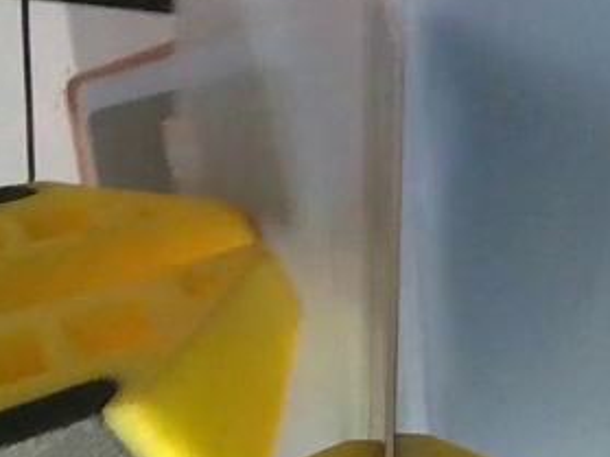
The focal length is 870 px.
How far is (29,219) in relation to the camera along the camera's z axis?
14.0cm

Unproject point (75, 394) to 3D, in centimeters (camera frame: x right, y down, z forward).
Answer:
(-2.6, 1.9, 10.1)

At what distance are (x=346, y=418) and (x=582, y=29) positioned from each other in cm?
7.2

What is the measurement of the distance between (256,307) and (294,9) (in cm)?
4.9

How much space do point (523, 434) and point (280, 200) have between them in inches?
2.11

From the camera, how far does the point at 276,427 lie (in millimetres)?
125

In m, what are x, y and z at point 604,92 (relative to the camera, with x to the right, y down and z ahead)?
(0.037, -0.017, 0.104)

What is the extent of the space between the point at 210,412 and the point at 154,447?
0.034 ft

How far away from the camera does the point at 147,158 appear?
0.179 metres

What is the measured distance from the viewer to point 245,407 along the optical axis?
11.8cm

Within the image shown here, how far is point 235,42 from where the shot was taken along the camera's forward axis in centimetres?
15.2

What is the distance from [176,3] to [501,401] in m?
0.096

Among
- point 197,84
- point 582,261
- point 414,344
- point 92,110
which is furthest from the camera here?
point 92,110

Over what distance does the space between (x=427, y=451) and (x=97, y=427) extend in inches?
1.43

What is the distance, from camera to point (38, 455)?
0.096 m

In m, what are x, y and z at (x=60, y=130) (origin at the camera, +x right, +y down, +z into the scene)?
(-0.058, -0.024, 0.209)

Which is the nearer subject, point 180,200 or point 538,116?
point 538,116

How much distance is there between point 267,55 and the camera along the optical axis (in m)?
0.145

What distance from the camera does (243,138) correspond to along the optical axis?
152 mm

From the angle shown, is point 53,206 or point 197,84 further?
point 197,84

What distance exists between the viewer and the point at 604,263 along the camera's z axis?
0.108 meters

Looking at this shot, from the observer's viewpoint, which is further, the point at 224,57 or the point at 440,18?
the point at 224,57

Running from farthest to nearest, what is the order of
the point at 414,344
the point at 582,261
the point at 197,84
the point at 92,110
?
1. the point at 92,110
2. the point at 197,84
3. the point at 414,344
4. the point at 582,261
